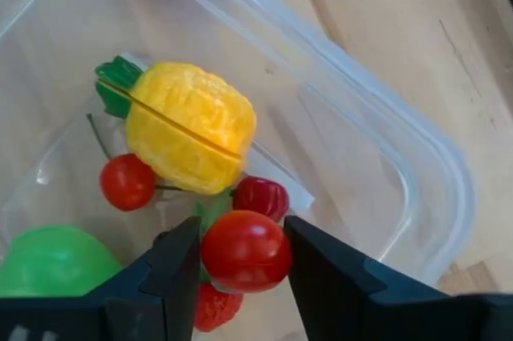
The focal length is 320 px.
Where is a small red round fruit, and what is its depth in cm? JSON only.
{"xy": [247, 250], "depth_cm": 8.7}
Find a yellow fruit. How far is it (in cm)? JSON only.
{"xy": [189, 124], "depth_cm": 12.0}
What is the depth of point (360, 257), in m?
0.073
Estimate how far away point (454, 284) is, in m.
0.170
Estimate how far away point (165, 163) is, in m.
0.129
